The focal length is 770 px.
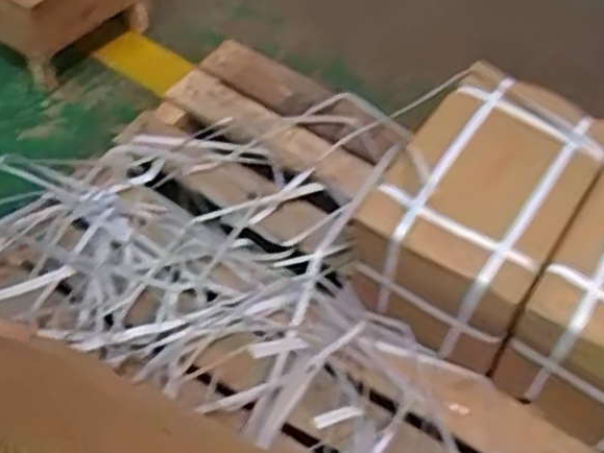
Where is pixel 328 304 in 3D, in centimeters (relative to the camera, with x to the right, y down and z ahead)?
(3.3, 9.9, 98.1)

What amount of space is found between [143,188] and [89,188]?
81mm

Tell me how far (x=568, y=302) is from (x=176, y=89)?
2.346 ft

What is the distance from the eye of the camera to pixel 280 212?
1088mm

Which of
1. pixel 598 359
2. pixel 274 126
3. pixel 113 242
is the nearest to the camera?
pixel 598 359

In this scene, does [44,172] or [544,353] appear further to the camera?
[44,172]

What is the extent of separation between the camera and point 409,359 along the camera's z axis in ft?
3.203

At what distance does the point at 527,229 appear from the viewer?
1.024 m

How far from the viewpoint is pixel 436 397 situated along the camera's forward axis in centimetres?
94.6

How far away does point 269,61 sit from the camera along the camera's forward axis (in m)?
1.286

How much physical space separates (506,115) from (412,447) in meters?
0.435

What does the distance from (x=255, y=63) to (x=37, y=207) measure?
1.426 feet

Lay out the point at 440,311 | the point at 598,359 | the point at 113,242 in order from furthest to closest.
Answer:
1. the point at 113,242
2. the point at 440,311
3. the point at 598,359

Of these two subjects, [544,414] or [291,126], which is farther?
[291,126]

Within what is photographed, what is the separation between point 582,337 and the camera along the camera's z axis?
81.0 cm

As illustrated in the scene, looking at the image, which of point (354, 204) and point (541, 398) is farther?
point (354, 204)

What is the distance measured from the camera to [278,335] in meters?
0.960

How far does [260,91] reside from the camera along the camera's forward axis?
126.4 centimetres

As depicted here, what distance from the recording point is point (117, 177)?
1.104 meters

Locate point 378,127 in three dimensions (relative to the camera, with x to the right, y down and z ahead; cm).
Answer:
(11.8, -15.2, 119.2)

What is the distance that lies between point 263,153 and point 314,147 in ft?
0.261

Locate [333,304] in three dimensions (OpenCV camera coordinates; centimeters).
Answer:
(4.0, 9.9, 98.2)

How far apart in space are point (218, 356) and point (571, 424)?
0.439 m
